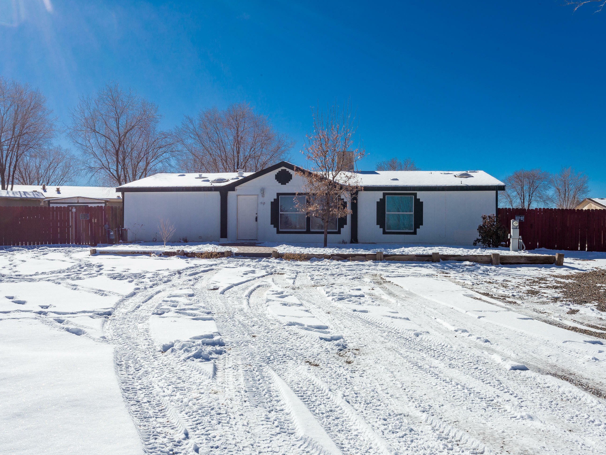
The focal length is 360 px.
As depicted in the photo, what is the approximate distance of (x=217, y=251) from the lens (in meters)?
11.2

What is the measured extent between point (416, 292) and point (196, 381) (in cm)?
446

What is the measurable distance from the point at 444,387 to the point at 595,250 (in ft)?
49.5

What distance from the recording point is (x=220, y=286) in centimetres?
671

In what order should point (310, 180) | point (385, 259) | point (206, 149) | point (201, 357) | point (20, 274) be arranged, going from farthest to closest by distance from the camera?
point (206, 149) → point (310, 180) → point (385, 259) → point (20, 274) → point (201, 357)

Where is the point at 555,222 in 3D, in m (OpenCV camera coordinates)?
(9.84, -0.21, 13.90)

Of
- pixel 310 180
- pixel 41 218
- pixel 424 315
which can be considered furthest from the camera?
pixel 41 218

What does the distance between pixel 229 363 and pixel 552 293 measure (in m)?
6.02

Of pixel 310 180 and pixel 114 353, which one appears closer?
pixel 114 353

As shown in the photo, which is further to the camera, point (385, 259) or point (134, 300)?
point (385, 259)

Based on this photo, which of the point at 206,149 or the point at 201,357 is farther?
the point at 206,149

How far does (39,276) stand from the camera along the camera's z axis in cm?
755

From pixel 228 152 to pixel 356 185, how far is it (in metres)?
20.6

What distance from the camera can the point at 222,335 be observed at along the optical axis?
3.92 meters

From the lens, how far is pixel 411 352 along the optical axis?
351 cm

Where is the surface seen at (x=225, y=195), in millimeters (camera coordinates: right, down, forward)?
(-3238, -1357, 15238)

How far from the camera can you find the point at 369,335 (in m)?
4.04

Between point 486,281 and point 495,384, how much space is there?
17.5ft

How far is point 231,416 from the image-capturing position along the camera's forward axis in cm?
230

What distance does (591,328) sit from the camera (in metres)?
4.33

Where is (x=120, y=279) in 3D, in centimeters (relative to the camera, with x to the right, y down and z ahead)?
(-365, 103, 732)

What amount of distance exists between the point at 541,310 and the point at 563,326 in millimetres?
830

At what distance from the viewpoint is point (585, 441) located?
2.06 m
